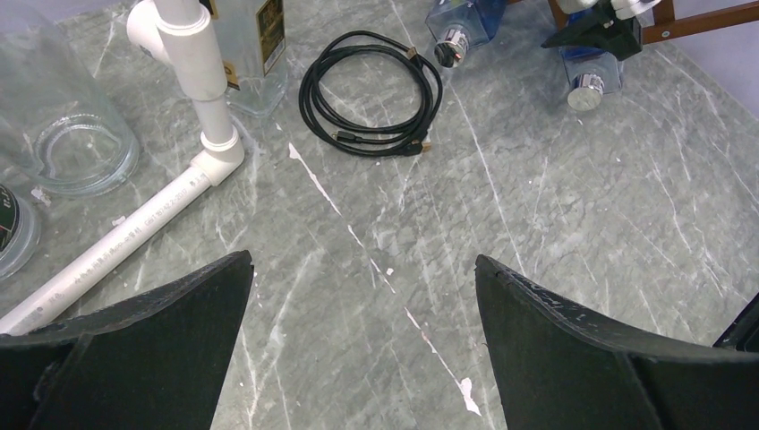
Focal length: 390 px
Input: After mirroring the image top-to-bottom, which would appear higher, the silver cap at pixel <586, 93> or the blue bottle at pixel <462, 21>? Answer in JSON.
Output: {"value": "the silver cap"}
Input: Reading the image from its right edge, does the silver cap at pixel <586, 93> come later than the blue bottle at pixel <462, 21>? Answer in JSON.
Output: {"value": "no"}
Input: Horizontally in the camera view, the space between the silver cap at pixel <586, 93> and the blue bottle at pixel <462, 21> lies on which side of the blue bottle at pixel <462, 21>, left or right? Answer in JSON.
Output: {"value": "right"}
